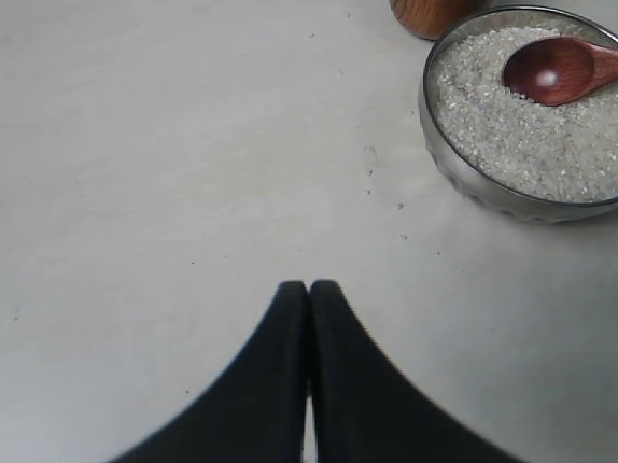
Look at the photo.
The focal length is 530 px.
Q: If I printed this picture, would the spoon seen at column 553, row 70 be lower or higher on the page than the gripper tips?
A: In the picture, the spoon seen at column 553, row 70 appears higher than the gripper tips.
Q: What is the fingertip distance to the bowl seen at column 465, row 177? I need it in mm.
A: About 192 millimetres from the bowl seen at column 465, row 177.
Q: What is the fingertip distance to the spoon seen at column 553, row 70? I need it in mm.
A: About 262 millimetres from the spoon seen at column 553, row 70.
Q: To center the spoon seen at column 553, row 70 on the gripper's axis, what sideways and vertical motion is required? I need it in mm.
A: It's 146 millimetres right and 22 millimetres up in the gripper's frame.
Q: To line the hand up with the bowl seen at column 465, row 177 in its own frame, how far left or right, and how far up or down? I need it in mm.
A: Aligning the claw with the bowl seen at column 465, row 177 in the end effector's frame takes 87 millimetres right and 27 millimetres down.
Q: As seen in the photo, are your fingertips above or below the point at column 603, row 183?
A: In the photo, the fingertips are below the point at column 603, row 183.
